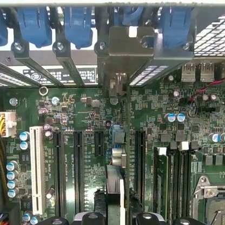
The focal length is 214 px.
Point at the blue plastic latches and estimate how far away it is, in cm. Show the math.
Location: (34, 24)
Edges: (21, 29), (49, 23)
Apparent span = sqrt((49 - 21)^2 + (29 - 23)^2) = 29 px
Actual span: about 1.2 cm
Distance = focal length * actual span / apparent span = 214 * 1.2 / 29 = 8.9 cm
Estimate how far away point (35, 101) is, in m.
0.212
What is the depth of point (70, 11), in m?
0.087
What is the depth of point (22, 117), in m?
0.213
